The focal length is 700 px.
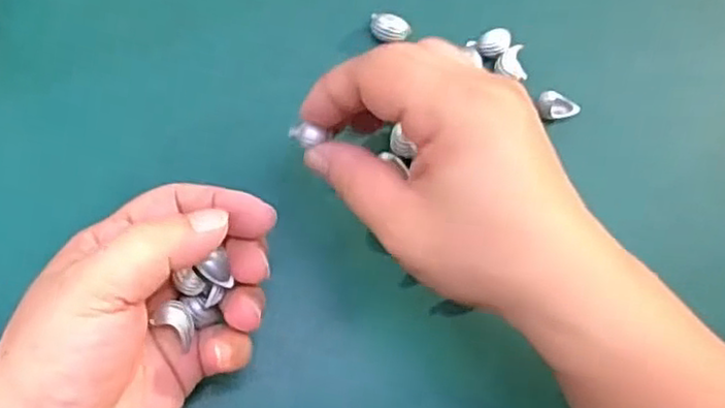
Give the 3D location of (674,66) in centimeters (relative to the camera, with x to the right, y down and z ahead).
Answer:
(14.9, -6.6, 38.4)

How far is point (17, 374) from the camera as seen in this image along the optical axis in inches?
8.00

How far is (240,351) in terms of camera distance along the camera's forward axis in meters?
0.251

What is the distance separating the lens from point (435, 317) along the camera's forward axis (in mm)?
318

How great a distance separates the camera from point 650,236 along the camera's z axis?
35.4cm

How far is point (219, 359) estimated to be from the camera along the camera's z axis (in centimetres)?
24.2

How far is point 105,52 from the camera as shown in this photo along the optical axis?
32.9 centimetres

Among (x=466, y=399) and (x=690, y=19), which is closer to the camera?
(x=466, y=399)

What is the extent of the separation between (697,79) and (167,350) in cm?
29.1

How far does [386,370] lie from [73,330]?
0.147 meters

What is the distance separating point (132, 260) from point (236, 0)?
0.184 meters

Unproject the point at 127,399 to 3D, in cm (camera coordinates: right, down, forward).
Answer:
(-8.2, 6.8, 23.0)

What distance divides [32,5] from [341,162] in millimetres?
186

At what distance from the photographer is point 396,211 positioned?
248mm

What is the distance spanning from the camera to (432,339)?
316 millimetres

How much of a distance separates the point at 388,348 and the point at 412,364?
1.2cm

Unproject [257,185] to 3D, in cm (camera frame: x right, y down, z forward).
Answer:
(-5.1, -0.8, 32.7)

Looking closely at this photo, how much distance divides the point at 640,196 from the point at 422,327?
12.7cm

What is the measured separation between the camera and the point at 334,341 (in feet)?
1.011
